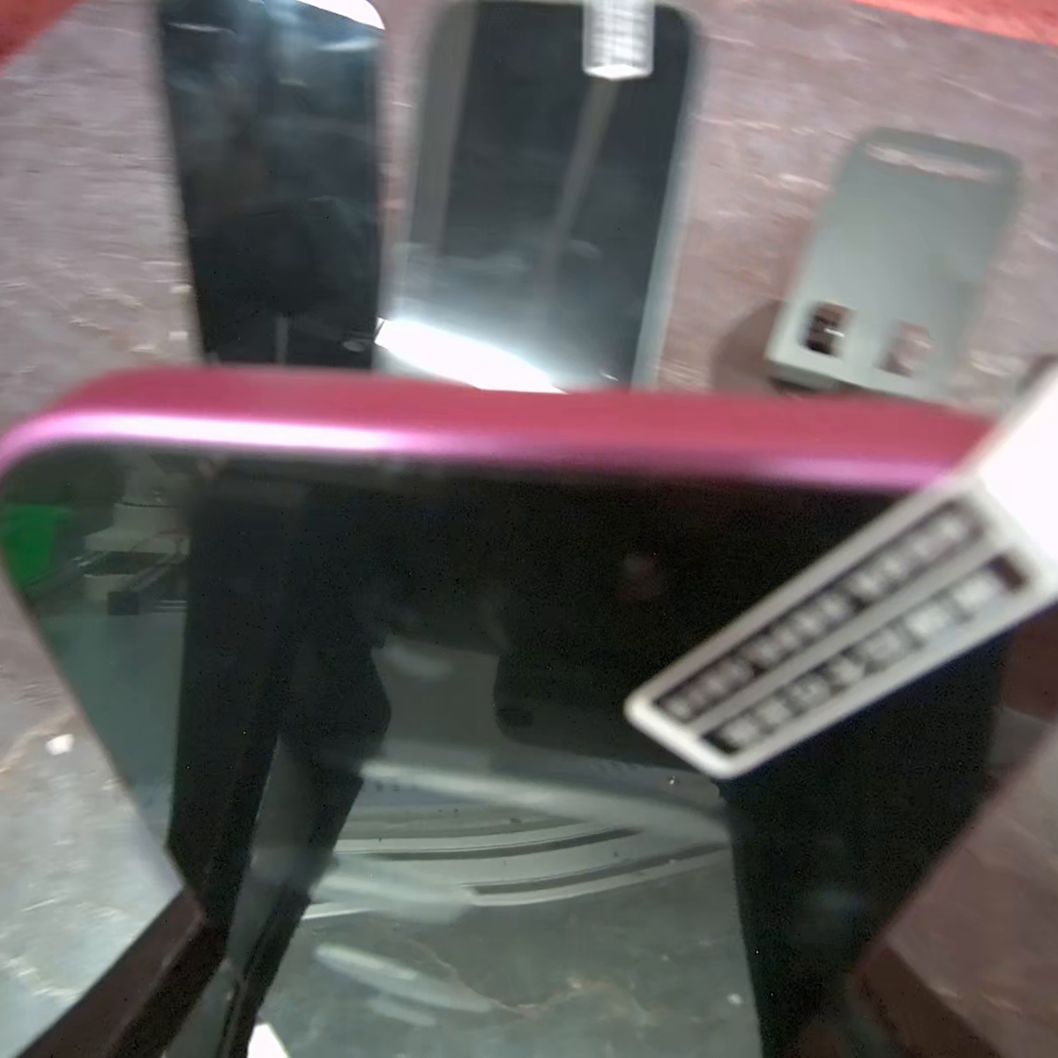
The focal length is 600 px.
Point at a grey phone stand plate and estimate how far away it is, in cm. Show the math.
Location: (872, 324)
Edge pixels: (813, 237), (977, 298)
Span in pixels = √((977 - 813)² + (298 - 237)²) = 175 px
True span ≈ 5.8 cm
Distance from the camera = focal length · true span / span in pixels = 600 · 5.8 / 175 = 19.9 cm
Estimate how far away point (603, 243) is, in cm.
14.5
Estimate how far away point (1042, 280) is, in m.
0.29
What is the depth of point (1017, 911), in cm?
18.9
